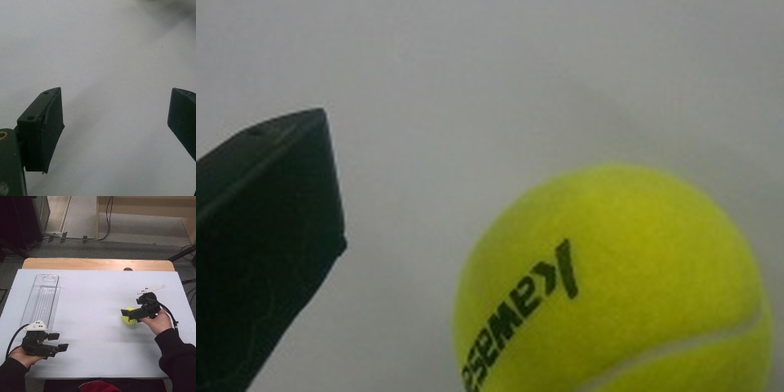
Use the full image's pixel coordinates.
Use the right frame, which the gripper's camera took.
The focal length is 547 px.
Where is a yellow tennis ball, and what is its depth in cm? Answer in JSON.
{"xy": [614, 302], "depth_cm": 9.0}
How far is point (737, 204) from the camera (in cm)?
15.6
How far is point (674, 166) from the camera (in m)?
0.163
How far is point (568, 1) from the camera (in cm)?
19.7
